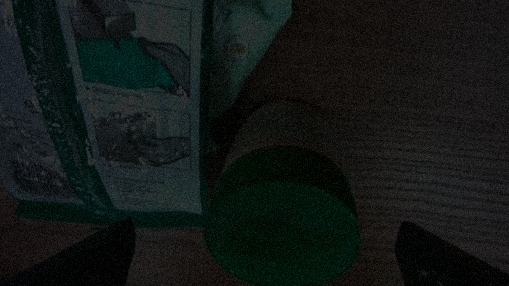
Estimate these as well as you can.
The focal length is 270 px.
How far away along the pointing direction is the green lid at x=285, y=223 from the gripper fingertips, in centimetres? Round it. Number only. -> 1
